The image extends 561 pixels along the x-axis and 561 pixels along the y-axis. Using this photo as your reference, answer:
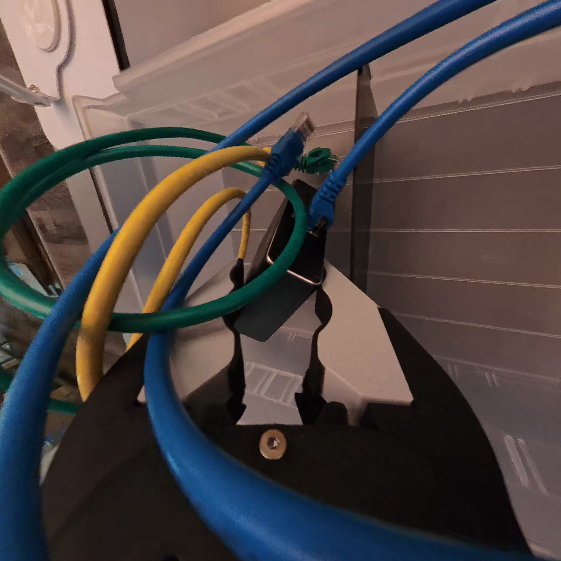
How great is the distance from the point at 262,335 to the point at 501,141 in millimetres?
176

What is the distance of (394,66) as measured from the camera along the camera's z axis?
0.142 m

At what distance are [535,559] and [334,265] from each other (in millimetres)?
173

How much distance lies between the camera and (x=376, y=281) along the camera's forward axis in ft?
0.635

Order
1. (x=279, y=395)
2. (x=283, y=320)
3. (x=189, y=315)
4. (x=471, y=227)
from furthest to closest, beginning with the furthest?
(x=279, y=395) > (x=471, y=227) > (x=283, y=320) > (x=189, y=315)

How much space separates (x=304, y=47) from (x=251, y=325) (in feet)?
0.405

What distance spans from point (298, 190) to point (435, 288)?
13.0 centimetres

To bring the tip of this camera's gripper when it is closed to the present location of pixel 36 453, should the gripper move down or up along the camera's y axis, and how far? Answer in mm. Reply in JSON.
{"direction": "down", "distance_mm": 46}

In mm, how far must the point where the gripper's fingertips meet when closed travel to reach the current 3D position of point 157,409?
111

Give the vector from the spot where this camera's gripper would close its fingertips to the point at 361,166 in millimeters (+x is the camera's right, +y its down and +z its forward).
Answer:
(56, -63, 7)

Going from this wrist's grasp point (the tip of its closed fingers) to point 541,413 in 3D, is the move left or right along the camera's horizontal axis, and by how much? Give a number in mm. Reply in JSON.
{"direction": "right", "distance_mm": 176}

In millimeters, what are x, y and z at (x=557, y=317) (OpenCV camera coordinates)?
(179, 24, 152)

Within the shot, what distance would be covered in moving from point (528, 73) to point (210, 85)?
0.163 metres

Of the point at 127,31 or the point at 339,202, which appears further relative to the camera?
the point at 127,31

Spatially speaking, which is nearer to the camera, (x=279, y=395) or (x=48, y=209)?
(x=279, y=395)

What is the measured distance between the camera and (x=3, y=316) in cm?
344.2

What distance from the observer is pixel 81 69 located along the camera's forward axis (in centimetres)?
23.8

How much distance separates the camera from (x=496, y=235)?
0.494 feet

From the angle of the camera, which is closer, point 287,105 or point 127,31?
point 287,105

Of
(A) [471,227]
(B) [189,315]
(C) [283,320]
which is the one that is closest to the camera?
(B) [189,315]

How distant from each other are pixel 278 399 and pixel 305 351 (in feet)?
0.259

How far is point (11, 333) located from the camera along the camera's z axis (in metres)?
3.588

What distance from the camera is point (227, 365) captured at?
0.234 feet

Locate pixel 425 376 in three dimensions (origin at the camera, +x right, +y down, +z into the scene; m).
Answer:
(0.042, 0.028, 0.068)

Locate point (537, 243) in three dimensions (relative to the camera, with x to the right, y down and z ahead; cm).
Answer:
(15.7, -2.2, 14.4)

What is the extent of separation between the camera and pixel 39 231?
6.371 ft

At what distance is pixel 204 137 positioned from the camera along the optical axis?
0.142 meters
